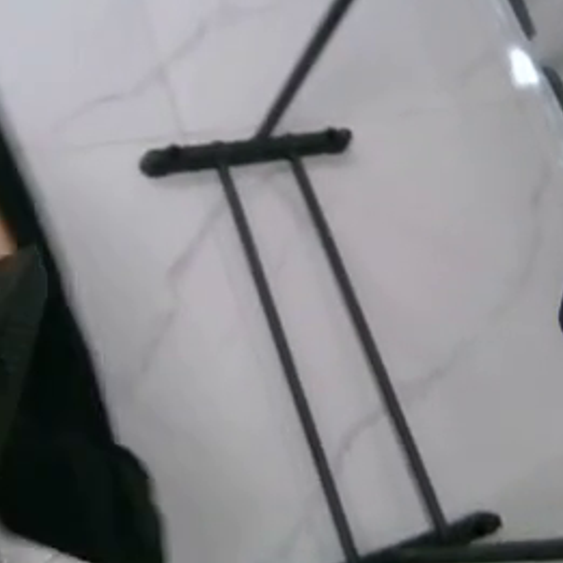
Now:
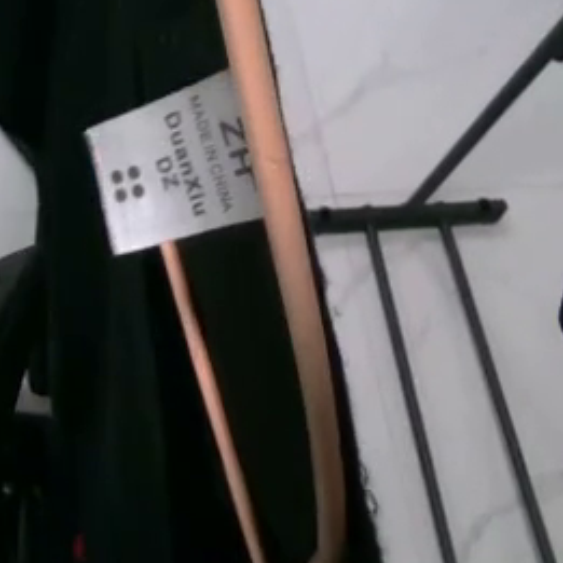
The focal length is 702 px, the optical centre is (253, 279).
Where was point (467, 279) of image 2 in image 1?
[320, 208]
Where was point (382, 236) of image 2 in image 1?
[234, 171]
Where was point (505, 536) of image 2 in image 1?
[375, 444]
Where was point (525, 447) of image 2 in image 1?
[386, 360]
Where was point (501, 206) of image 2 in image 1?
[347, 134]
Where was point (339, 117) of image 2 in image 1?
[183, 58]
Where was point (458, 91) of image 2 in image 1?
[299, 29]
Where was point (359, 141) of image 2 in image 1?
[205, 81]
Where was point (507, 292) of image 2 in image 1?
[359, 217]
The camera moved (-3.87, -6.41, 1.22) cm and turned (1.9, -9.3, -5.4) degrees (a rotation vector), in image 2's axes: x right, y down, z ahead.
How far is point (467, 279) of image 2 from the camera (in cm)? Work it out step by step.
In image 1: (320, 208)
Lens distortion: small
Without the rotation = (320, 208) rotated by (-1.9, 9.3, 5.4) degrees = (443, 242)
Disparity in y = 242 - 279 = -37 px
Pixels from centre = 242 - 279 = -37 px
Depth = (focal length * move down - pixels from centre * move ahead) / disparity = (702 * (-6.41) - (-37) * 1.22) / (-37) = (-4499.82 - (-45.14)) / (-37) = -4454.68 / (-37) = 120.4 cm
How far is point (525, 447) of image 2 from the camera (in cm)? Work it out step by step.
In image 1: (386, 360)
Lens distortion: small
Without the rotation = (386, 360) rotated by (-1.9, 9.3, 5.4) degrees = (500, 406)
Disparity in y = 406 - 447 = -41 px
Pixels from centre = 406 - 279 = 127 px
Depth = (focal length * move down - pixels from centre * move ahead) / disparity = (702 * (-6.41) - 127 * 1.22) / (-41) = (-4499.82 - 154.94) / (-41) = -4654.76 / (-41) = 113.5 cm
